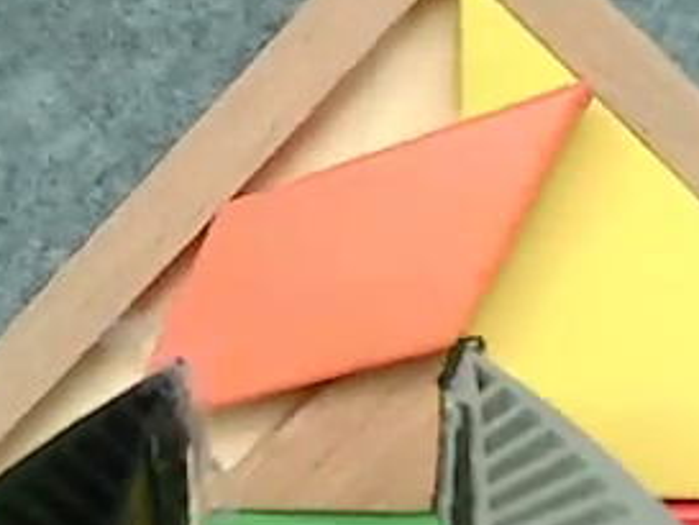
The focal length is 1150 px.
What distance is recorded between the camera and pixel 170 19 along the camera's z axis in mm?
156

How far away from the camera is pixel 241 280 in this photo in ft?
0.495

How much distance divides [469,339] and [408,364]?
0.038 feet

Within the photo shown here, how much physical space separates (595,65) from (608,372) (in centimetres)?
4.0

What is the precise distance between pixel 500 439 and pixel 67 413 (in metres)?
0.073

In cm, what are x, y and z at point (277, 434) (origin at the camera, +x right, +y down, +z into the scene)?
(-1.0, 2.3, 15.6)

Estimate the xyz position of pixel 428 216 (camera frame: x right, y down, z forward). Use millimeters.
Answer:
(10, -6, 142)

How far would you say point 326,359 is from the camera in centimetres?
14.8

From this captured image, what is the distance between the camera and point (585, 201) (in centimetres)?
15.1

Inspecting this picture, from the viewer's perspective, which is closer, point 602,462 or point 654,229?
point 602,462

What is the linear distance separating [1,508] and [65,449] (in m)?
0.011

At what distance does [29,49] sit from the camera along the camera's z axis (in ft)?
0.512

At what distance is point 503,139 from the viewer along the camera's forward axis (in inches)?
5.42

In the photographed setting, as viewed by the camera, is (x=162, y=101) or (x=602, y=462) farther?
(x=162, y=101)

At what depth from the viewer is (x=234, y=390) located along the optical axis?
153mm

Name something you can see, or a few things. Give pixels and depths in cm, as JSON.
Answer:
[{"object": "orange parallelogram", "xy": [369, 247], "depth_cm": 14.5}, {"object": "yellow triangle", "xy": [664, 313], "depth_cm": 15.4}]

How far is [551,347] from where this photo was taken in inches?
6.08
